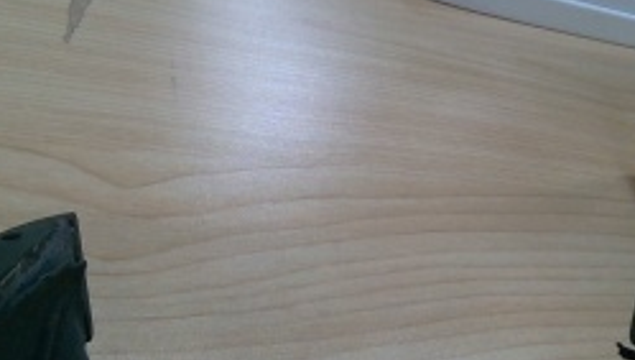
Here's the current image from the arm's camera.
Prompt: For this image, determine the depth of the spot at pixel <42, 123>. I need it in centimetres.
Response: About 15.3 centimetres

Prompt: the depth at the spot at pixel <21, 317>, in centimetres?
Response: About 6.3 centimetres

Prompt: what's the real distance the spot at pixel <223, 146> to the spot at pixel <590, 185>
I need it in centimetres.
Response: About 14.4 centimetres

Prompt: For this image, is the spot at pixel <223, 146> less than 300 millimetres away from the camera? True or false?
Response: True

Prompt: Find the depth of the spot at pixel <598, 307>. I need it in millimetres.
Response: About 168 millimetres

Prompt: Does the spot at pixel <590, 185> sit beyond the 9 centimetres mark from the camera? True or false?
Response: True

